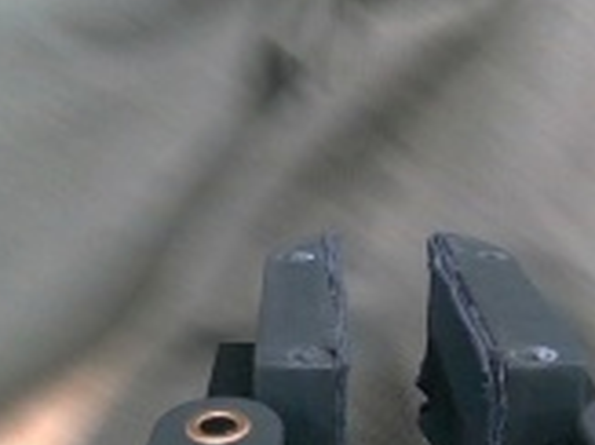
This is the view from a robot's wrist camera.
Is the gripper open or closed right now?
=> Open
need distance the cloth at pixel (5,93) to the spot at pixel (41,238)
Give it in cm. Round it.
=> 4
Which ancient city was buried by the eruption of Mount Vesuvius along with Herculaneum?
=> Pompeii
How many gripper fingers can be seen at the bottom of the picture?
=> Two
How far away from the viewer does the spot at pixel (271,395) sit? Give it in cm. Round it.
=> 8
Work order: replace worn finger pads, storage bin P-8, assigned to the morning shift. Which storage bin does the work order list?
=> The work order lists storage bin P-8.
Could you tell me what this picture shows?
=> A dark gripper hovers in front of a blurry, greyish, creased surface that looks like fabric, with a warm glow in the lower left corner.
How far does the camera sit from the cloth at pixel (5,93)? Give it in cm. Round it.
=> 18
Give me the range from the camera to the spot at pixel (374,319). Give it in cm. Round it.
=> 12
